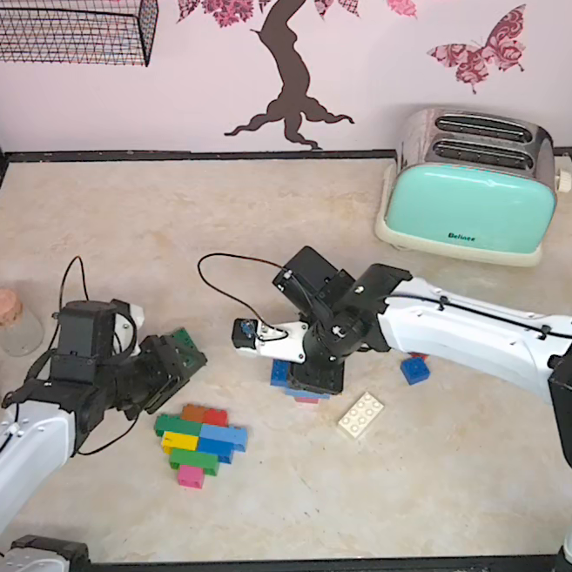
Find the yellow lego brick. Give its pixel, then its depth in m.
(170, 441), 0.852 m
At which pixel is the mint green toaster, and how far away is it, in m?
(479, 185), 0.957 m
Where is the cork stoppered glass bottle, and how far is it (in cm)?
(17, 328), 91.7 cm
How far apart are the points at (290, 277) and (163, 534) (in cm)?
38.2
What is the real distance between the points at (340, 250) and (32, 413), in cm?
61.4
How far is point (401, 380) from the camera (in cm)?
94.0
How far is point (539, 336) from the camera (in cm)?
52.2
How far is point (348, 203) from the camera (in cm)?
116.7
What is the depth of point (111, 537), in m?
0.805
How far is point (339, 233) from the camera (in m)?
1.120
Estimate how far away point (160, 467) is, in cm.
85.4
